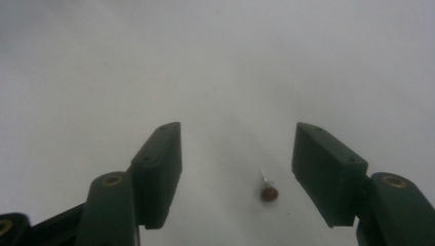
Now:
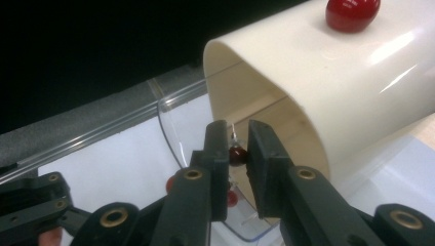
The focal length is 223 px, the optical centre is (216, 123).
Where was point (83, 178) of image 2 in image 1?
out of view
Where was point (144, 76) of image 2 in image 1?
out of view
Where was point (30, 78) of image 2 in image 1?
out of view
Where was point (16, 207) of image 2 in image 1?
out of view
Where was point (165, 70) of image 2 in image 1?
out of view
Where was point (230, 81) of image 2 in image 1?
out of view
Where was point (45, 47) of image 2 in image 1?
out of view
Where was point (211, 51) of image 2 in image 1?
out of view
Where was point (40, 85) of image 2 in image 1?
out of view
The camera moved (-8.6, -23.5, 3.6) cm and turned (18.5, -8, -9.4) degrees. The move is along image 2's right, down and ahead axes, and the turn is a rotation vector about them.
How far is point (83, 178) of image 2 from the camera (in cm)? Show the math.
Match in image 1: out of view, so can't triangulate
Estimated depth ≈ 31.9 cm
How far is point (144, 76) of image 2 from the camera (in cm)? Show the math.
Match in image 1: out of view, so can't triangulate
Estimated depth ≈ 129.3 cm
